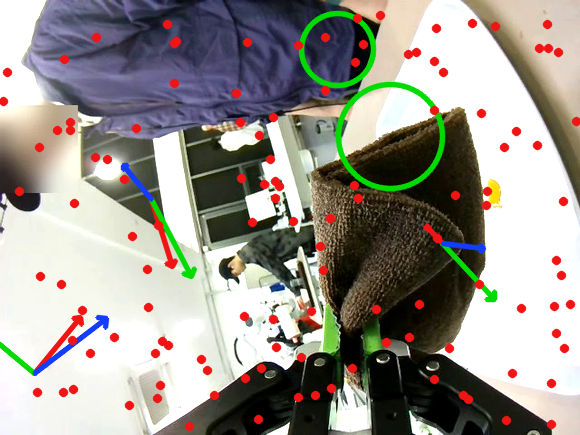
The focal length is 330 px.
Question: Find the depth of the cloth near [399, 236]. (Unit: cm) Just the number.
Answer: 10.3

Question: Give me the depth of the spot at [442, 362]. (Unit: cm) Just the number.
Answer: 9.2

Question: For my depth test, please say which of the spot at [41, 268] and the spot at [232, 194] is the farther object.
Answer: spot at [232, 194]

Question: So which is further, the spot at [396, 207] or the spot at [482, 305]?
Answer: spot at [482, 305]

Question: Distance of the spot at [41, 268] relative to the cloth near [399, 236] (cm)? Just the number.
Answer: 231.5

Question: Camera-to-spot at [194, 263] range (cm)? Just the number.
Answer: 566.5

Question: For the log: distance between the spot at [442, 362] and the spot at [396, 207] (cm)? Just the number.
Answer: 5.3

